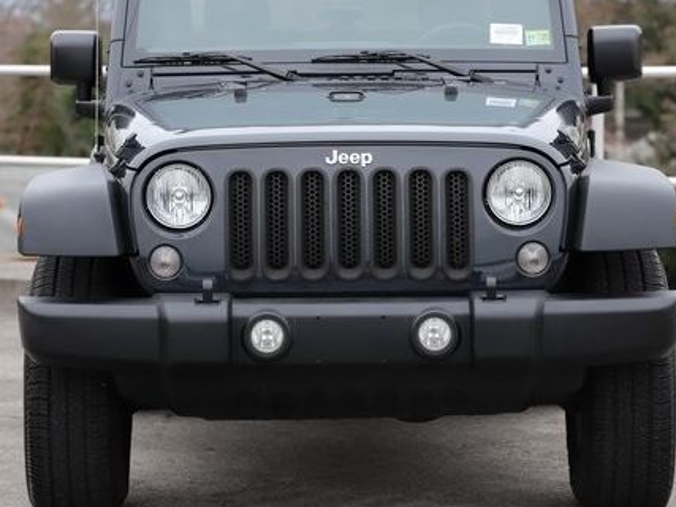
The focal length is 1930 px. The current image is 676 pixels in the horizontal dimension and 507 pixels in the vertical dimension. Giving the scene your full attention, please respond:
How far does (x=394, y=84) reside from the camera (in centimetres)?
640

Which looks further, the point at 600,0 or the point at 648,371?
the point at 600,0

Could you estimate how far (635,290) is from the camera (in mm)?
5842

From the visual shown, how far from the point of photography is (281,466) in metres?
6.94

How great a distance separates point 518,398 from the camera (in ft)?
18.9

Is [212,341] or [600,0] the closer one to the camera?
[212,341]

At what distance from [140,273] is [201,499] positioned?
0.99m

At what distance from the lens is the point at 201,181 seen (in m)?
5.67

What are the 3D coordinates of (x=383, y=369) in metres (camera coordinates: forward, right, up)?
(5.59, 0.13, -0.34)

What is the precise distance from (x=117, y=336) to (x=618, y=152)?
2701 centimetres

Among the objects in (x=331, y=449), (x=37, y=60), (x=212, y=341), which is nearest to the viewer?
(x=212, y=341)

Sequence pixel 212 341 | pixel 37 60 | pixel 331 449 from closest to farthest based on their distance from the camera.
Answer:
pixel 212 341, pixel 331 449, pixel 37 60

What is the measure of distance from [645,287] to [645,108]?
106 feet

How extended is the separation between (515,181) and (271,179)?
72cm

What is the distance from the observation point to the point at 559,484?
662 centimetres

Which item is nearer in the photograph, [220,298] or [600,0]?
[220,298]

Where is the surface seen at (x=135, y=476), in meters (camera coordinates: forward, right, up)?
(6.79, -0.71, -0.78)

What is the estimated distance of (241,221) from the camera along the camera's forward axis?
5.67 m

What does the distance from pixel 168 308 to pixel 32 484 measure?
79cm

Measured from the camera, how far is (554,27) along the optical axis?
271 inches

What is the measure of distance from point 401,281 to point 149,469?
5.40ft

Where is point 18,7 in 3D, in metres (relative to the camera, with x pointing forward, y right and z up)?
(25.24, -4.18, 3.22)

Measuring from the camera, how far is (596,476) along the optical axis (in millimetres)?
5943
